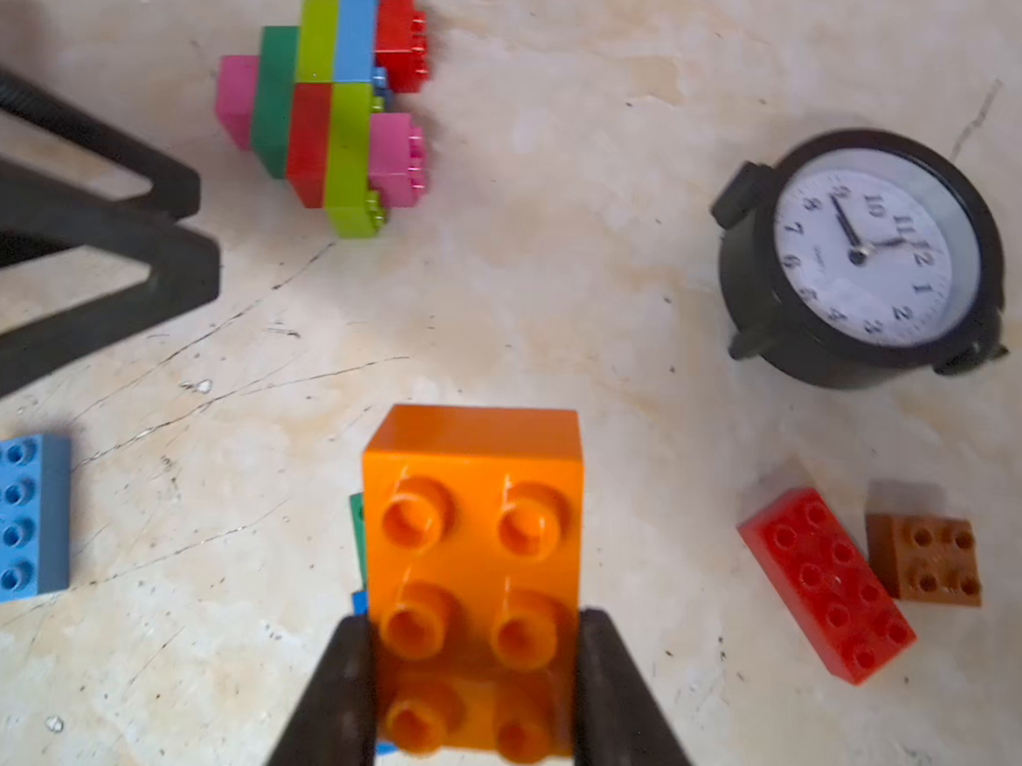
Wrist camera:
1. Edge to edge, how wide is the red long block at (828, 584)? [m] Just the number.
0.036
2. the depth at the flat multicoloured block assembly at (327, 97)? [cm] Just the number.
29.3
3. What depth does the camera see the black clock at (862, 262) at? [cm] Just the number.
26.6
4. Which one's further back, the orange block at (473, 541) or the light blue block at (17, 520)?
light blue block
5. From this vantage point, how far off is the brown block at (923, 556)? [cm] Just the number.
24.0
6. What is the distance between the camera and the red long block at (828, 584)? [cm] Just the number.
23.8
